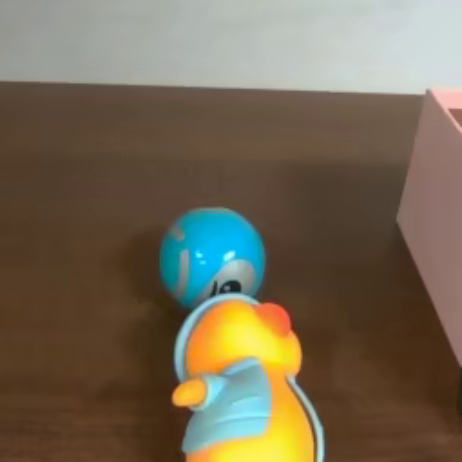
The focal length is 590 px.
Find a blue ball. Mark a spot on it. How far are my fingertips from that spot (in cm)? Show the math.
Where the fingertips would meet: at (180, 368), depth ~ 9.5 cm
Blue ball: at (211, 247), depth ~ 31.4 cm
Ahead = object depth - fingertip depth = 31.4 - 9.5 = 21.9 cm
Right of the fingertips ~ 1.4 cm
Down from the fingertips ~ 1.2 cm
Straight-line distance = sqrt(ahead**2 + right**2 + down**2) = sqrt(21.9**2 + 1.4**2 + 1.2**2) = 22.0 cm
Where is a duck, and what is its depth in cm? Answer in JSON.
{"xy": [254, 437], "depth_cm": 22.2}
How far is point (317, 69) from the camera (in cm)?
61.9
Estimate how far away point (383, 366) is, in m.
0.312
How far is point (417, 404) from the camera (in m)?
0.291
